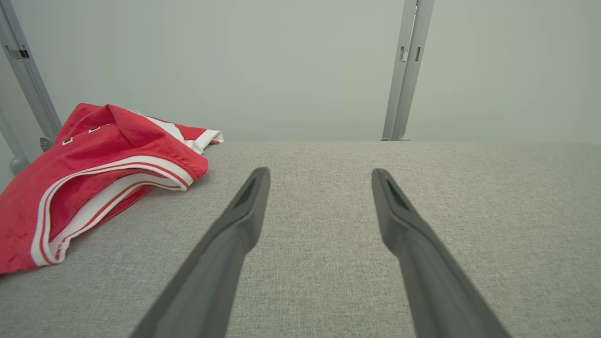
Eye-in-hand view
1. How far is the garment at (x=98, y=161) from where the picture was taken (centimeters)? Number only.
28.4
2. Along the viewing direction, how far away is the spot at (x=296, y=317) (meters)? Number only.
0.193
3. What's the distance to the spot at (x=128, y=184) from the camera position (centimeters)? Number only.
29.8
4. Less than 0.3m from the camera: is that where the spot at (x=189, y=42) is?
no
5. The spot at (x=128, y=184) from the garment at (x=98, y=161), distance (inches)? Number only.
1.6
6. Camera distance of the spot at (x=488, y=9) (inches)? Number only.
23.5
